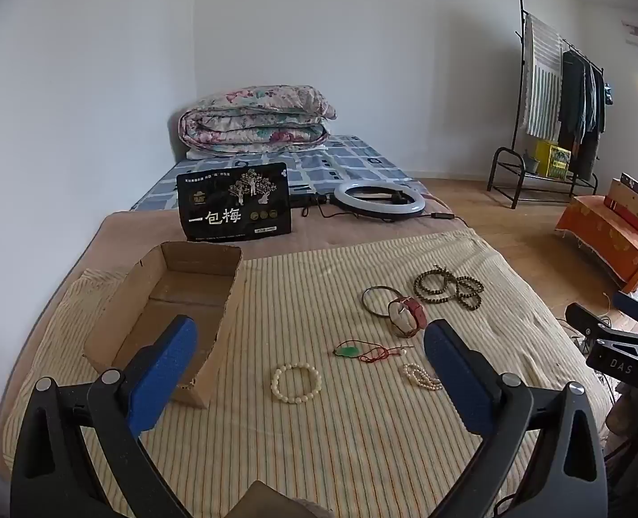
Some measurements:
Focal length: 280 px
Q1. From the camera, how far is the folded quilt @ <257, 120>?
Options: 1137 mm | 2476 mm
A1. 1137 mm

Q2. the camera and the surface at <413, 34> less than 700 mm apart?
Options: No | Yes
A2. No

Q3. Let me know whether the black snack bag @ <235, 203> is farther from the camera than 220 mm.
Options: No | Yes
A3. Yes

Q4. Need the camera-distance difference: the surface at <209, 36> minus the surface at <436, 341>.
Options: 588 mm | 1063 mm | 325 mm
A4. 1063 mm

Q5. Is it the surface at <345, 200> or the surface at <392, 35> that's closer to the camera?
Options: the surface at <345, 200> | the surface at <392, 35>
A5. the surface at <345, 200>

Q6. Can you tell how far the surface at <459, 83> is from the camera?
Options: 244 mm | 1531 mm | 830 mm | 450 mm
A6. 1531 mm

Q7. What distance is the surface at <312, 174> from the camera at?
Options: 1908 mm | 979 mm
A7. 979 mm

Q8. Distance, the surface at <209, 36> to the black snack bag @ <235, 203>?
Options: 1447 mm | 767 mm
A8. 1447 mm

